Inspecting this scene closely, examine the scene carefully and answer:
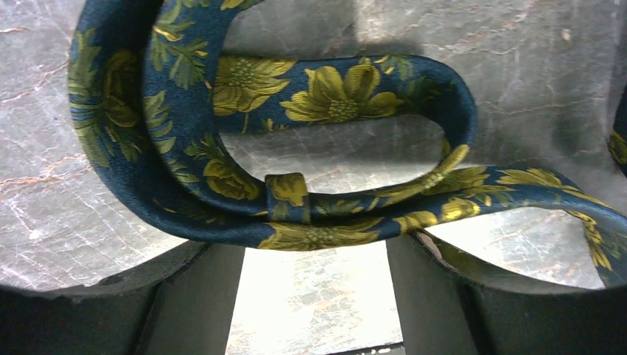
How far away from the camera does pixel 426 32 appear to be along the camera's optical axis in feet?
0.423

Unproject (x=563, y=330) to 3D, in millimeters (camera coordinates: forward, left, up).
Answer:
(45, -35, -22)

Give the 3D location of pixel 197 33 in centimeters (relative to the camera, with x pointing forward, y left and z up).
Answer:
(9.6, 3.7, 4.4)

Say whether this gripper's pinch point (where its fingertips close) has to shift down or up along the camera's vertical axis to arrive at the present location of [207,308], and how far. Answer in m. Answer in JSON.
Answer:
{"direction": "down", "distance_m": 0.021}

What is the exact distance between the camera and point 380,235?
107 millimetres

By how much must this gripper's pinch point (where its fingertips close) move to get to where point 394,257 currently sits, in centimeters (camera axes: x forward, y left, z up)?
(-2.0, -3.3, -1.3)

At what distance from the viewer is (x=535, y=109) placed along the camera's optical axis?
0.154 metres

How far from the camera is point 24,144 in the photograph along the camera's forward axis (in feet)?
0.447

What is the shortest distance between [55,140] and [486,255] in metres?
0.246

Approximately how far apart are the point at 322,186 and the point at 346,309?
109 millimetres

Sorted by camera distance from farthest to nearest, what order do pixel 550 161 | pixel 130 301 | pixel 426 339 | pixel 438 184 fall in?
pixel 550 161
pixel 438 184
pixel 426 339
pixel 130 301

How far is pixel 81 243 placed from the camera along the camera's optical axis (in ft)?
0.553

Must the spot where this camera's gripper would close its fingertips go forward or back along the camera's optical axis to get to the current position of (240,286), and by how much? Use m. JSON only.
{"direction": "forward", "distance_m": 0.051}

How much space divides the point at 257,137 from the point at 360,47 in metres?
0.059

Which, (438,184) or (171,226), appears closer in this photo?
(171,226)

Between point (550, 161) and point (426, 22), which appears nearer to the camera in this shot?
point (426, 22)

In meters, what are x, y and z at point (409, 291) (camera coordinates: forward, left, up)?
(0.108, -0.031, -0.038)

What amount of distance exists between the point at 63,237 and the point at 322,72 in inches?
6.23

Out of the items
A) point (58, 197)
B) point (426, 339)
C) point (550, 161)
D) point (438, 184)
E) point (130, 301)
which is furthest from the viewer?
point (550, 161)

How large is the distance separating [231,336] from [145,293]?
0.190 m

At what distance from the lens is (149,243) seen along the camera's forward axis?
0.173m

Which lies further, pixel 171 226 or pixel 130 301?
pixel 171 226

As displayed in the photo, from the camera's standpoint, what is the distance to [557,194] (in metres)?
0.117

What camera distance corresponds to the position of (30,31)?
0.114m

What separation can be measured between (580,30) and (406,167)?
93 mm

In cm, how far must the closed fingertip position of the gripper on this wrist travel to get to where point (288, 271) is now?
6.4

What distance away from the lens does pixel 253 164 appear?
15.3 centimetres
